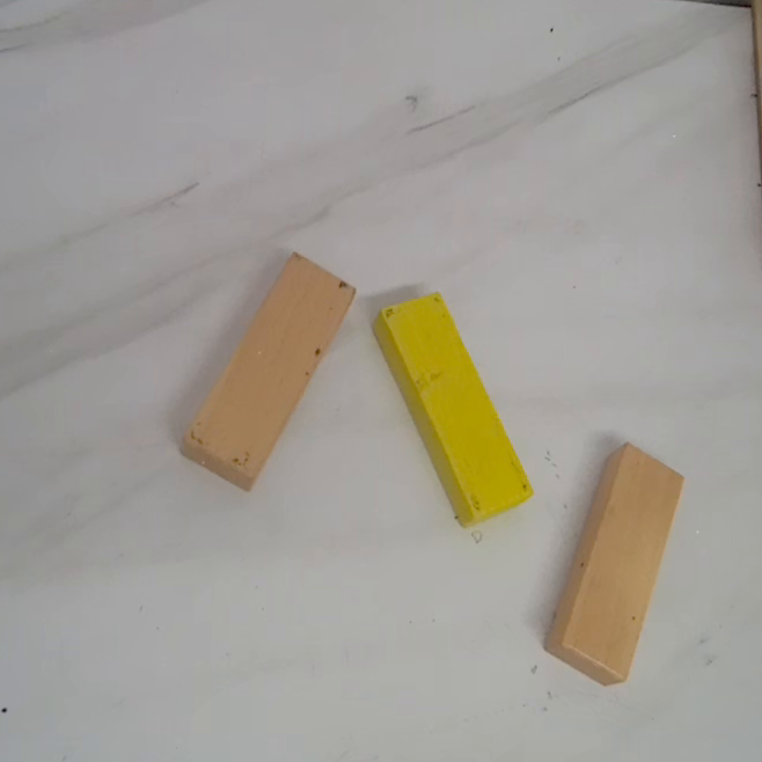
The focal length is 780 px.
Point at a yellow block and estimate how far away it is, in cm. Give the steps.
Location: (483, 476)
Opposite edges: (405, 302), (499, 513)
Size in pixels = sqrt((499 - 405)^2 + (513 - 302)^2) = 231 px
Real size ≈ 8.8 cm
Depth = focal length * real size / size in pixels = 780 * 8.8 / 231 = 29.7 cm
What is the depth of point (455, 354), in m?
0.315
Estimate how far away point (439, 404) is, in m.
0.306
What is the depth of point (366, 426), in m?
0.311
